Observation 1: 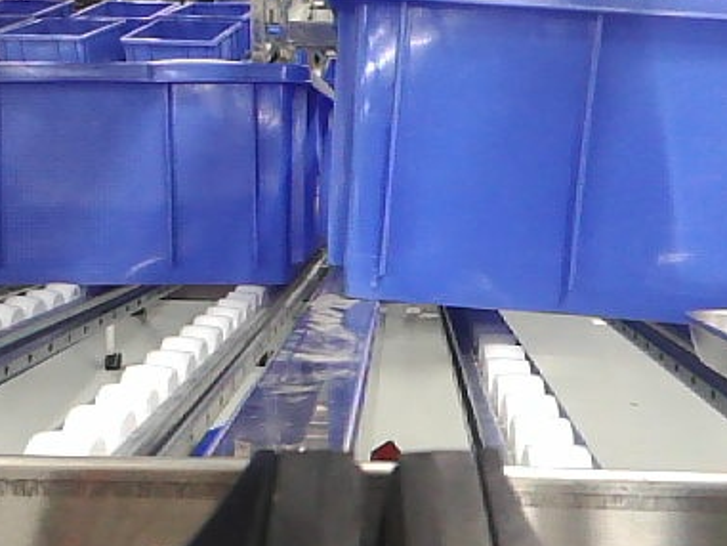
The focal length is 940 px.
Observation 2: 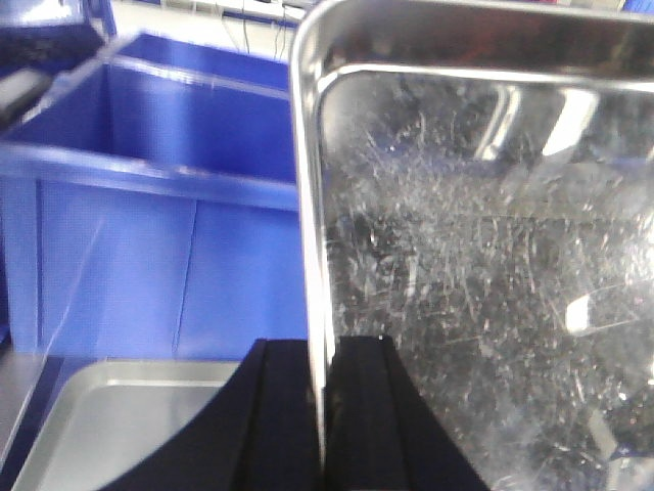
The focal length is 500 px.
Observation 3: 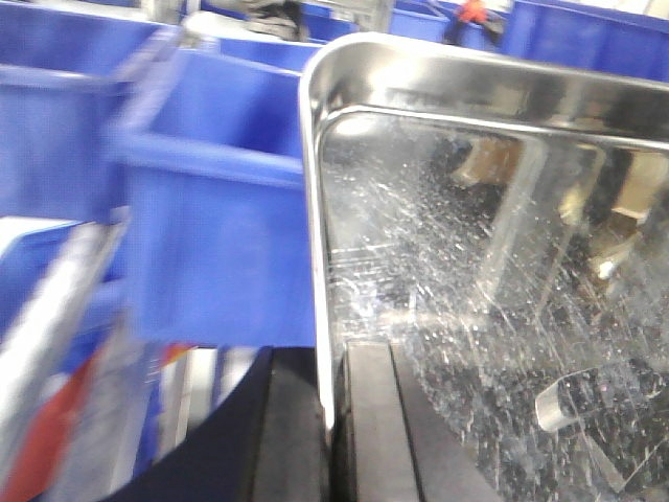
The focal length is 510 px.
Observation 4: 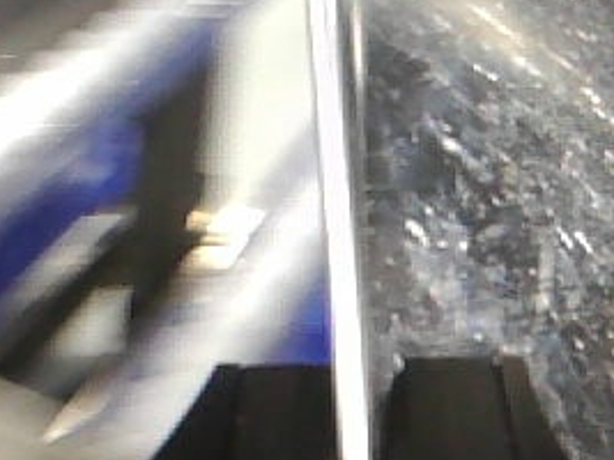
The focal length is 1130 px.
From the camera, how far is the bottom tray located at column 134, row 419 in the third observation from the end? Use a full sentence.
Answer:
The distance from the camera to the bottom tray located at column 134, row 419 in the third observation from the end is 0.382 m.
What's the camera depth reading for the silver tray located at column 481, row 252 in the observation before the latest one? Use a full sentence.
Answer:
The estimated depth of the silver tray located at column 481, row 252 in the observation before the latest one from the camera is 0.190 m.
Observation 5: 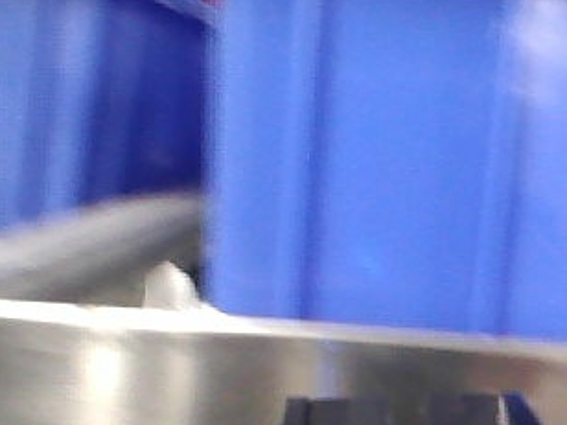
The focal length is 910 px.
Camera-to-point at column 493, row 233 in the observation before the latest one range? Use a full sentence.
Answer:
The camera depth at the point at column 493, row 233 in the observation before the latest one is 0.182 m.
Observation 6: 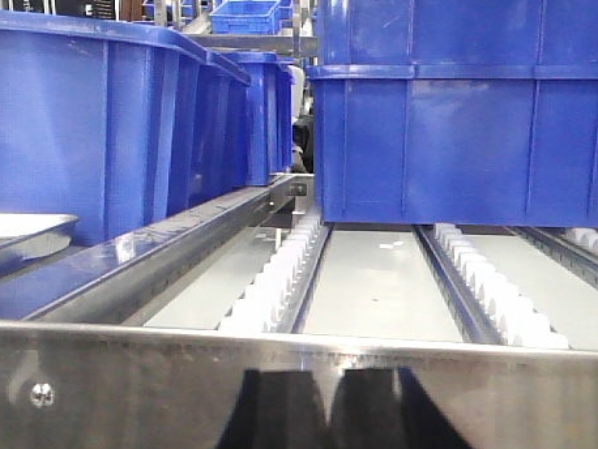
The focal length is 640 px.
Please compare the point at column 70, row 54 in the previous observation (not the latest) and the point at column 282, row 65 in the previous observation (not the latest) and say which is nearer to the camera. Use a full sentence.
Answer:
Depth-wise, of the point at column 70, row 54 in the previous observation (not the latest) and the point at column 282, row 65 in the previous observation (not the latest), the nearer is the point at column 282, row 65 in the previous observation (not the latest).
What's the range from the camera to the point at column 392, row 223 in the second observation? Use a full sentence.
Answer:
The distance between the lens and the point at column 392, row 223 in the second observation is 0.191 m.
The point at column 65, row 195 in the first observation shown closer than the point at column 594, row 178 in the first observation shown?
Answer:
No.
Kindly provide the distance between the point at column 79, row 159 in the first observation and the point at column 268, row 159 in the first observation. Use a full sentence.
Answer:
The distance from the point at column 79, row 159 in the first observation to the point at column 268, row 159 in the first observation is 0.142 m.
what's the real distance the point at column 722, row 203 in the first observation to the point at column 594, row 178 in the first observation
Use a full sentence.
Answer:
A string stretched from the point at column 722, row 203 in the first observation to the point at column 594, row 178 in the first observation would measure 0.073 m.
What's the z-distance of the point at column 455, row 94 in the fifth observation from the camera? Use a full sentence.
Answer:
The photo places the point at column 455, row 94 in the fifth observation at a depth of 0.286 m.
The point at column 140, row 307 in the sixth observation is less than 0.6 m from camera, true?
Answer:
Yes.
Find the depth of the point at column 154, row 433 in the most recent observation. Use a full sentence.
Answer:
Seen from the camera, the point at column 154, row 433 in the most recent observation lies at a depth of 0.231 m.
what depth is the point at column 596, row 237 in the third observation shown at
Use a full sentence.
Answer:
In camera coordinates, the point at column 596, row 237 in the third observation shown has a depth of 0.215 m.
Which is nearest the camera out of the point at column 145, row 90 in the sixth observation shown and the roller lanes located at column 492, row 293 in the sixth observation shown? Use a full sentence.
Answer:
Comparing the point at column 145, row 90 in the sixth observation shown and the roller lanes located at column 492, row 293 in the sixth observation shown, the smaller distance from the camera belongs to the roller lanes located at column 492, row 293 in the sixth observation shown.
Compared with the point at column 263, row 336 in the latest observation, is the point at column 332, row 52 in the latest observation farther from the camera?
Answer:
Yes.
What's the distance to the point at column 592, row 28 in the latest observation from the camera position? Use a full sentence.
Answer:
The distance from the camera to the point at column 592, row 28 in the latest observation is 0.680 m.
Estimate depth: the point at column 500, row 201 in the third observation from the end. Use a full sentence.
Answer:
Measured from the camera, the point at column 500, row 201 in the third observation from the end is 0.186 m away.
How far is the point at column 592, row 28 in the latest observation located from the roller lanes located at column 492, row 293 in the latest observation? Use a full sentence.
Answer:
The point at column 592, row 28 in the latest observation and the roller lanes located at column 492, row 293 in the latest observation sit about 0.396 m from each other.
